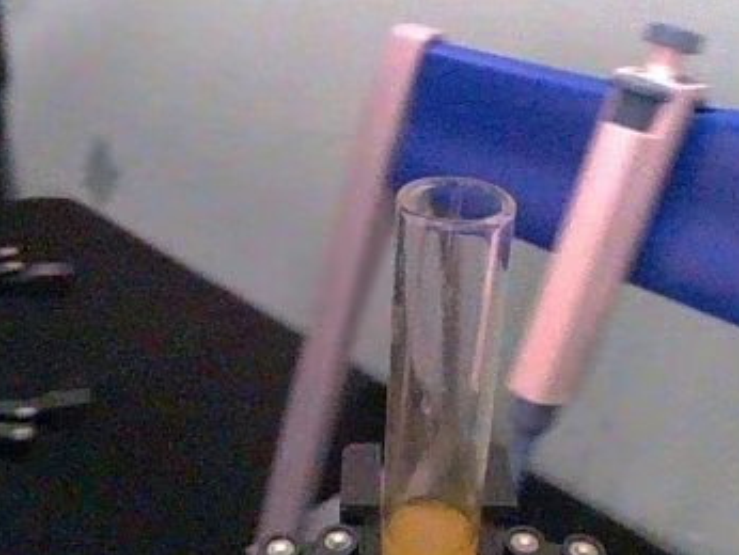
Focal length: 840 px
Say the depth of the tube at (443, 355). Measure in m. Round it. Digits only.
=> 0.12
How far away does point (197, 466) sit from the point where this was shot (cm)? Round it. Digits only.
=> 51
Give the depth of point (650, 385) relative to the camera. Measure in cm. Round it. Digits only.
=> 45
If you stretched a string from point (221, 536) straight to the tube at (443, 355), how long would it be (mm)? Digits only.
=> 372
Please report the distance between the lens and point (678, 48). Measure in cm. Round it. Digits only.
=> 27
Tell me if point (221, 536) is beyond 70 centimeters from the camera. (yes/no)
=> No.
